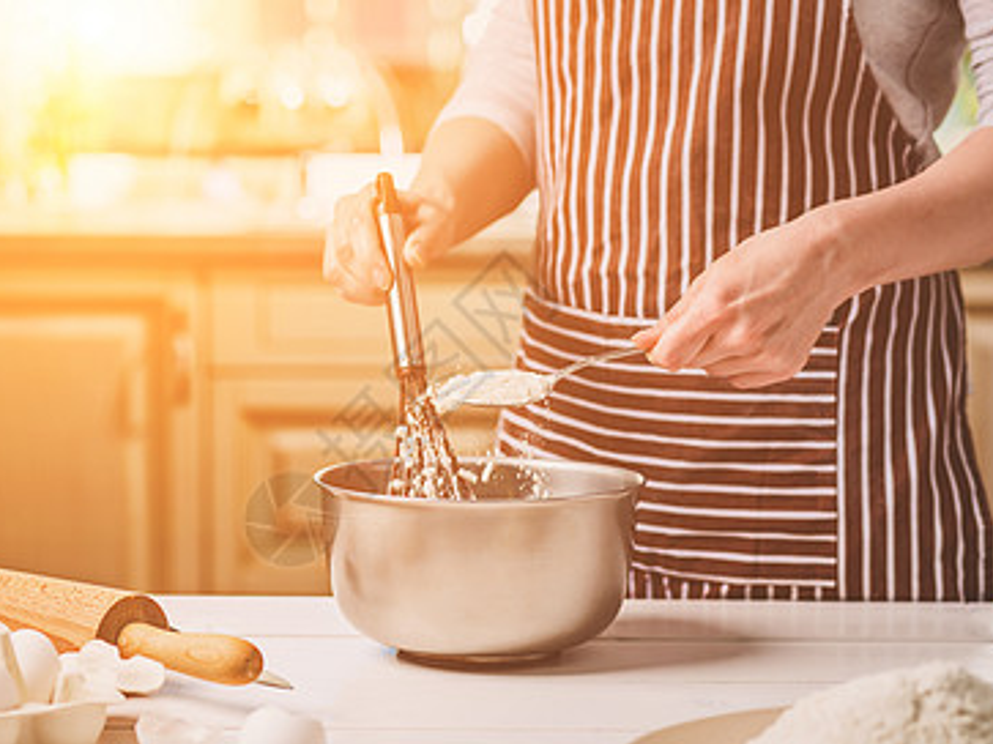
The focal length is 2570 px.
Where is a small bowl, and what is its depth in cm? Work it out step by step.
Position in the image: (482, 559)
Endpoints: (329, 564), (630, 551)
Size in the image = √((630 − 329)² + (564 − 551)²) = 301 px
Actual size ≈ 17.6 cm
Distance from the camera = focal length × actual size / size in the image = 2570 × 17.6 / 301 = 150.3 cm
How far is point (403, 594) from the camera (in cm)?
150.3
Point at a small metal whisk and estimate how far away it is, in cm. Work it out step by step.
Position in the image: (411, 373)
Endpoints: (384, 173), (430, 496)
Size in the image = √((430 − 384)² + (496 − 173)²) = 326 px
Actual size ≈ 21.1 cm
Distance from the camera = focal length × actual size / size in the image = 2570 × 21.1 / 326 = 166.3 cm
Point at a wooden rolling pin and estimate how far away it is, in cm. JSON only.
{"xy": [77, 616], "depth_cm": 154.0}
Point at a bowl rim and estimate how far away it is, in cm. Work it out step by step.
Position in the image: (485, 501)
Endpoints: (318, 485), (644, 482)
Size in the image = √((644 − 318)² + (485 − 482)²) = 326 px
Actual size ≈ 20.1 cm
Distance from the camera = focal length × actual size / size in the image = 2570 × 20.1 / 326 = 158.5 cm
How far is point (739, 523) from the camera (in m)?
1.94
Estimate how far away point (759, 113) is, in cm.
196.8
